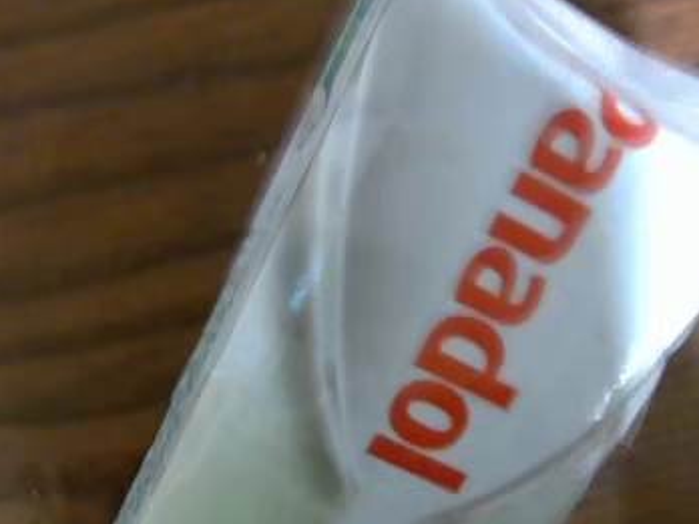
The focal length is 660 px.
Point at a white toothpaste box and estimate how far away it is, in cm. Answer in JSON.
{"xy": [529, 181], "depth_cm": 6.5}
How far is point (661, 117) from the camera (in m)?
0.065
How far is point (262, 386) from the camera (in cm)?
6.9
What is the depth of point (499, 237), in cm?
6.6
